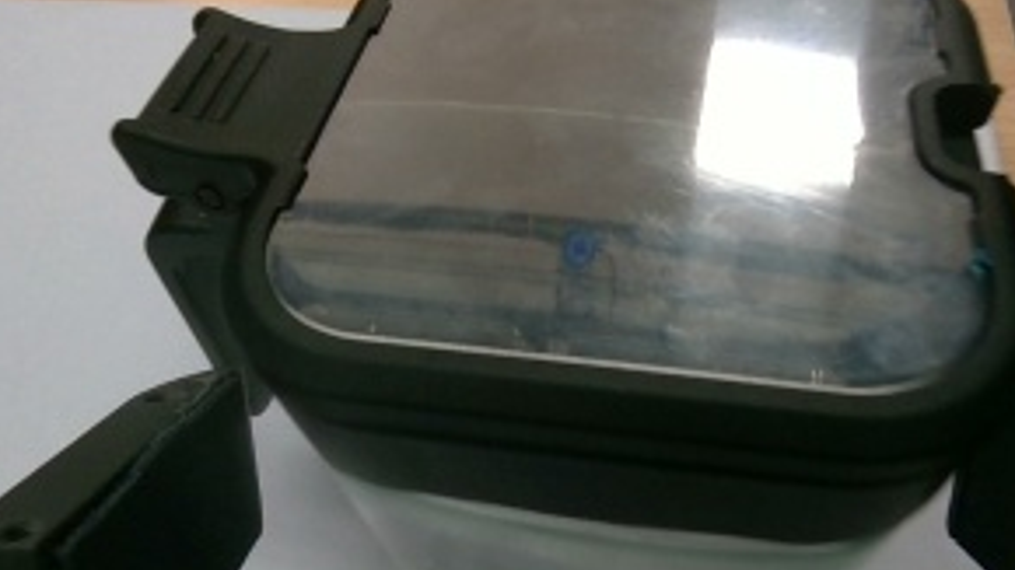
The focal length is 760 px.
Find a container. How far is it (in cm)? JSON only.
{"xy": [586, 232], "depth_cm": 7.6}
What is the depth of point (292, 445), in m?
0.162
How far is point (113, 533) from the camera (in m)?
0.065
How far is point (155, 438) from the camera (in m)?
0.073
